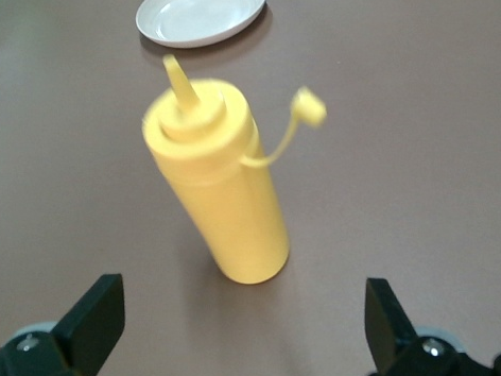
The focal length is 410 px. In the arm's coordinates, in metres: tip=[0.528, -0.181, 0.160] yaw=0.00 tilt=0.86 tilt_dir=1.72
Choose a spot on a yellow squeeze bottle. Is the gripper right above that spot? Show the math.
Yellow squeeze bottle: pixel (201, 134)
Going straight down, the gripper lands at: (301, 374)
Gap right in the picture ≈ -0.027 m
Gap up in the picture ≈ 0.083 m
Picture right, in the arm's axes = (cos(yaw), sin(yaw)) = (cos(0.00), sin(0.00)) = (1.000, 0.000)
Picture up, in the arm's axes = (-sin(yaw), cos(yaw)) = (0.000, 1.000)
Move = gap right × picture right + gap up × picture up = -0.027 × (1.000, 0.000) + 0.083 × (0.000, 1.000) = (-0.027, 0.083) m
Target = tip + move = (0.528, -0.181) + (-0.027, 0.083) = (0.501, -0.098) m
Length of the move = √((-0.027)² + 0.083²) = 0.087 m
Lined up (within 0.02 m)? 0.087 ≥ 0.02, so no
